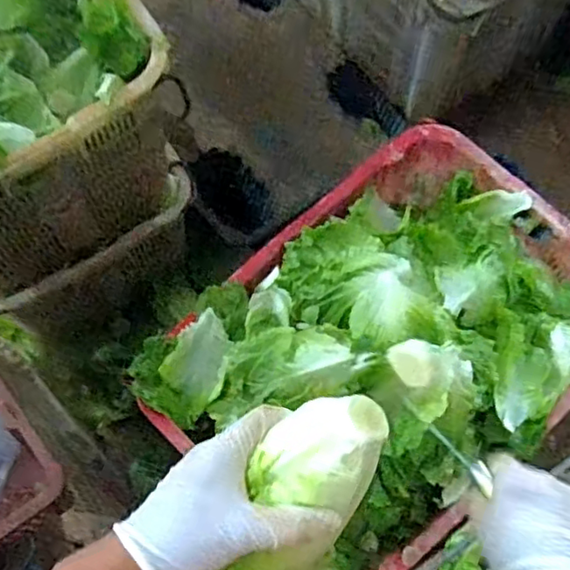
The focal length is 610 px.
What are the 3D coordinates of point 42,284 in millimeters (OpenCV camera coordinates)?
(-455, 12, 1134)

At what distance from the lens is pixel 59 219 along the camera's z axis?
101.6 centimetres

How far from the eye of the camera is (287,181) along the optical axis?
145.2 cm

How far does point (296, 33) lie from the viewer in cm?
170.0

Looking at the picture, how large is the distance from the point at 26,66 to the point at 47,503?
2.004ft

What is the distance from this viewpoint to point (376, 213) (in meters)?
1.084

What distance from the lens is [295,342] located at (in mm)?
822

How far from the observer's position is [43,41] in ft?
3.018

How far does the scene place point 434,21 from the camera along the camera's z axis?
1.309 metres

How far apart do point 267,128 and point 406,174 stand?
52.8cm

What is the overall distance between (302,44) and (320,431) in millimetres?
1510

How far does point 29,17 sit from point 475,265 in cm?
70.7

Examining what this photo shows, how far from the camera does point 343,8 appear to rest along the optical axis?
4.770 ft

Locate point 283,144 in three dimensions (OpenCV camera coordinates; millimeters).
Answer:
(-11, -298, 1506)

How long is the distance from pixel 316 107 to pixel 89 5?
73.3 cm

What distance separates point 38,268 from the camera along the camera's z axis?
1.092 meters

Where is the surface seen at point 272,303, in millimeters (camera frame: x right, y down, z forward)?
(-21, 37, 878)

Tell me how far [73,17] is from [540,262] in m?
0.777
